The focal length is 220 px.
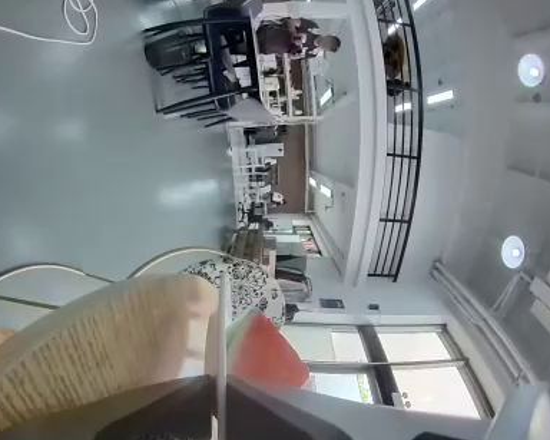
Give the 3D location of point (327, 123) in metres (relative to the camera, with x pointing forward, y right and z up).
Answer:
(5.548, 1.346, 2.401)

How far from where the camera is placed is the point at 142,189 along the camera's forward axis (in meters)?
1.17

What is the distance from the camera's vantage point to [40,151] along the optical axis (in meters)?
0.48

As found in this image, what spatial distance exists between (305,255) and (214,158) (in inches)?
112.59

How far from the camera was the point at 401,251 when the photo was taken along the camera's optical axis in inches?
169.73

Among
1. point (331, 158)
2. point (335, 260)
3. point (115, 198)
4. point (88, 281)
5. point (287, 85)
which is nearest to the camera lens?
point (88, 281)

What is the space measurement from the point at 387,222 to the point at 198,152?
3641 millimetres

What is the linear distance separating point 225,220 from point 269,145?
3526 millimetres

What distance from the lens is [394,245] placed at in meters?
4.32

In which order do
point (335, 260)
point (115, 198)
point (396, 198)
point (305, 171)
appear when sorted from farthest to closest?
point (305, 171), point (335, 260), point (396, 198), point (115, 198)

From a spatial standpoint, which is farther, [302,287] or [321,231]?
[321,231]

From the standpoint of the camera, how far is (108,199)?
33.41 inches

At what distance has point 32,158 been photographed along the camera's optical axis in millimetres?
444

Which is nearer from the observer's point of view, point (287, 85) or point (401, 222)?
point (287, 85)

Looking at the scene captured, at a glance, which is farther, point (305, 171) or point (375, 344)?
point (305, 171)

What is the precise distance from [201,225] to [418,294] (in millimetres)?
4269

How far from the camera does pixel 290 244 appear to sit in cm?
519.7

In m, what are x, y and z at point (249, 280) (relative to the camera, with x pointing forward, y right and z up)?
(0.579, -0.066, -0.165)

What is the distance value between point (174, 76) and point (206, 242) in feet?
5.67

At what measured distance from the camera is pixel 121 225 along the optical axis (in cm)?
93.1

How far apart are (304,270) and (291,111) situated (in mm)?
2906

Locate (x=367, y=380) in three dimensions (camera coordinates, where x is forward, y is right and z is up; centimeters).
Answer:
(252.5, 143.4, -212.8)

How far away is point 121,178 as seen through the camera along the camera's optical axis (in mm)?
956
